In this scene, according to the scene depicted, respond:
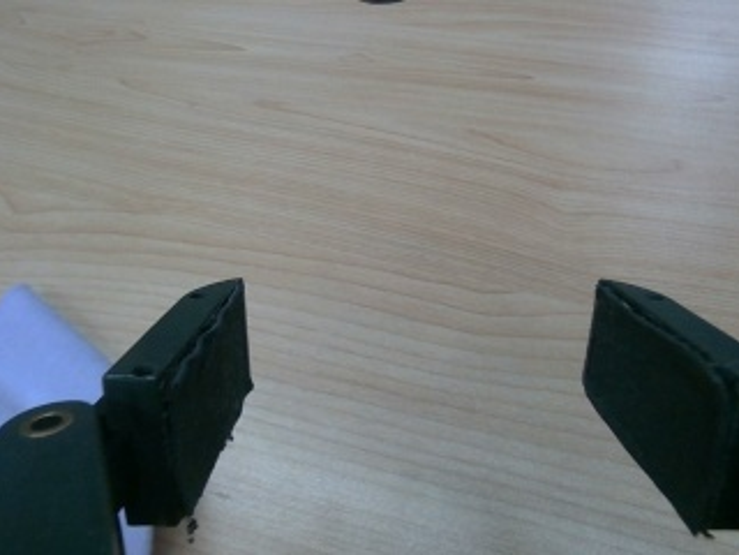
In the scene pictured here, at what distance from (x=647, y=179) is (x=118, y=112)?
264mm

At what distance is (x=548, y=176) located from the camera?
0.219 m

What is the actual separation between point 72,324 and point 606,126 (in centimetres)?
24.7

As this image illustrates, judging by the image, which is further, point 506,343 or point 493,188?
point 493,188

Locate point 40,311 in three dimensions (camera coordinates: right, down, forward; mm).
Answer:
(-111, 11, 169)

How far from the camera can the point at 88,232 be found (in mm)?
211

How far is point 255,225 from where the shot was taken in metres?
0.209

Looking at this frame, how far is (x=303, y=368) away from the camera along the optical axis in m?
0.166

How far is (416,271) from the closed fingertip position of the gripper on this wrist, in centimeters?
7.9

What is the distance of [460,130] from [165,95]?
16.3 cm

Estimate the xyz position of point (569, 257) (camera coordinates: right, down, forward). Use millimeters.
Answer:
(76, -7, 190)

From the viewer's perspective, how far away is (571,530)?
132 mm

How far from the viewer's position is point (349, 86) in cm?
27.3

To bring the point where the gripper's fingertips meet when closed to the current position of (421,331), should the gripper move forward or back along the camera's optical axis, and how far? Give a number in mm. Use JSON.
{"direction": "forward", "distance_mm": 61}

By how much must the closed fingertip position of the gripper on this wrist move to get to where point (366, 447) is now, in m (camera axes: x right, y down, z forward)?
(-0.011, 0.042, 0.036)

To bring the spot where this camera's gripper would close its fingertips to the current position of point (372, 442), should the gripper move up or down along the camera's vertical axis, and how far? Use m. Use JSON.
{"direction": "down", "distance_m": 0.041}

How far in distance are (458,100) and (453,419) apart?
0.569 ft

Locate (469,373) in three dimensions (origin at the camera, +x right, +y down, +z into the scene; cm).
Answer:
(3.3, 3.1, 16.2)

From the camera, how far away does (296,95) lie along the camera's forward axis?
269 mm

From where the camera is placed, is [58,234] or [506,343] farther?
[58,234]

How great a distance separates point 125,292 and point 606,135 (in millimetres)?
222

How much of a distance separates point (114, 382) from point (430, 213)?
16.0cm

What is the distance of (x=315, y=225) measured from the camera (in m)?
0.208

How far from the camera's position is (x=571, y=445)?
5.74 inches

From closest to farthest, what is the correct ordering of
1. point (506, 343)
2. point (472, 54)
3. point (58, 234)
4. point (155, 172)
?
point (506, 343)
point (58, 234)
point (155, 172)
point (472, 54)

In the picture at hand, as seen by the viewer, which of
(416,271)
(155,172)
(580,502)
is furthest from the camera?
(155,172)
